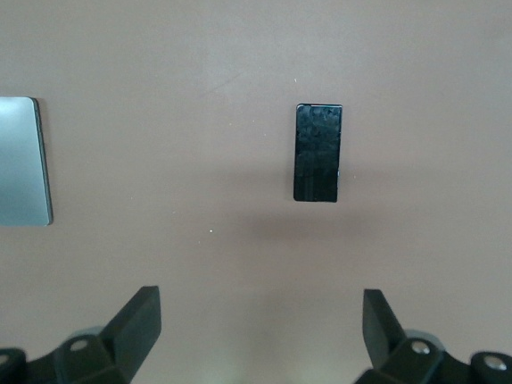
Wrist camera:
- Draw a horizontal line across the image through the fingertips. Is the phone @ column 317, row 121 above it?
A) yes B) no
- A) yes
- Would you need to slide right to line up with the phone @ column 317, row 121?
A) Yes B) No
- A) Yes
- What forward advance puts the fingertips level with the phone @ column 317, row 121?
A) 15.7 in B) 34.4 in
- A) 15.7 in
